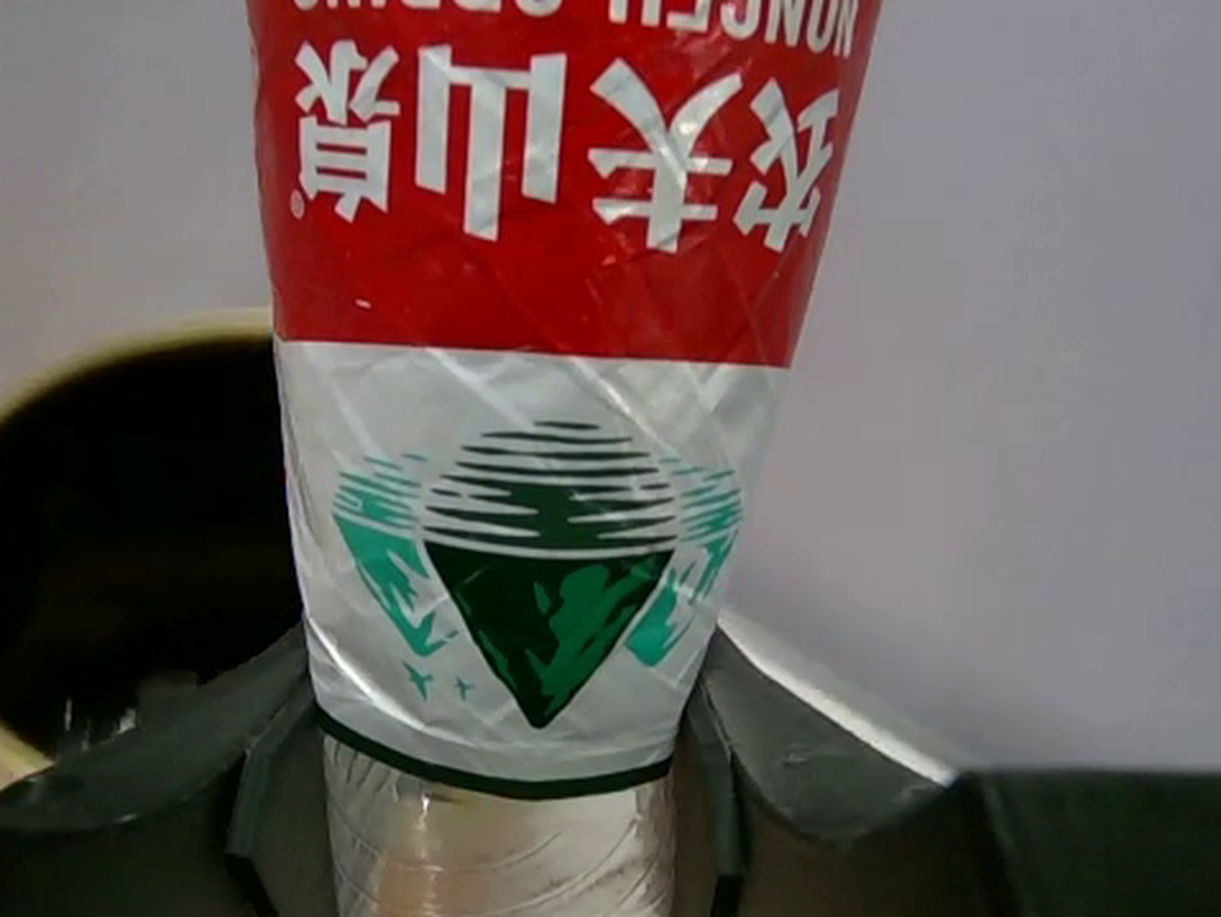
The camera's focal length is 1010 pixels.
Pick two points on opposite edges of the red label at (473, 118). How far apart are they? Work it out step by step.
True span ≈ 4.9 cm
Endpoints: (256, 118), (851, 118)
Span in the image = 851 − 256 = 595 px
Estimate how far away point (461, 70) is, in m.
0.07
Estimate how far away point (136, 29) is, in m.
0.50
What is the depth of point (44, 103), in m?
0.48
